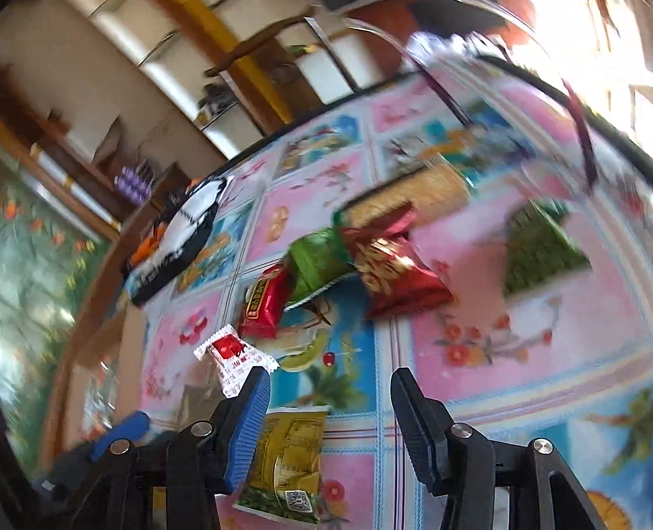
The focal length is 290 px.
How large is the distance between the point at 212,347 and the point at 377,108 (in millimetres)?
366

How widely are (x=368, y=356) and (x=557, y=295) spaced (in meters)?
0.111

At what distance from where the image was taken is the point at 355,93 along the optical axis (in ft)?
1.481

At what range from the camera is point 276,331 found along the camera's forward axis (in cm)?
20.3

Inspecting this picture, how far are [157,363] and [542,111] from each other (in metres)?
0.466

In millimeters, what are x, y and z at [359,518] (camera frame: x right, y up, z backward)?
(16, -122, -99)

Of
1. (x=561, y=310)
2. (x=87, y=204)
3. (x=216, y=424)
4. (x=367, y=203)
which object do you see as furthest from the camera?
(x=87, y=204)

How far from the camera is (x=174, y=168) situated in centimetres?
153.3

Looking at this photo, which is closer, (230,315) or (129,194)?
(230,315)

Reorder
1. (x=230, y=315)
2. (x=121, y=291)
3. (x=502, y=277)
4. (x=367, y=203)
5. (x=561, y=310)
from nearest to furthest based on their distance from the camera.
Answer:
1. (x=561, y=310)
2. (x=502, y=277)
3. (x=367, y=203)
4. (x=230, y=315)
5. (x=121, y=291)

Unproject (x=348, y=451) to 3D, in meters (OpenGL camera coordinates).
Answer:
(0.012, -0.095, -0.127)

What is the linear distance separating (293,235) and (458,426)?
220mm

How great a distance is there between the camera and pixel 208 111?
1222 mm

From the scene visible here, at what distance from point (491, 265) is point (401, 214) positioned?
64mm

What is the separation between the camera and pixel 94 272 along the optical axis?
106.0 centimetres

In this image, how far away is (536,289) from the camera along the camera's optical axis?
124mm

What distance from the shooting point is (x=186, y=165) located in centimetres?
159.1

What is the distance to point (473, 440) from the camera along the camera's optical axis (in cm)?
6.2

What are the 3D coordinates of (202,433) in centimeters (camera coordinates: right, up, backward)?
(-3.6, -4.8, -6.7)

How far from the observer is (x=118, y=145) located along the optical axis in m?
1.256

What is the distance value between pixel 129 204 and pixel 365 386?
173.7cm

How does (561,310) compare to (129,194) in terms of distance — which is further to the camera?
(129,194)

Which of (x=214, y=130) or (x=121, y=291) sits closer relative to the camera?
(x=121, y=291)
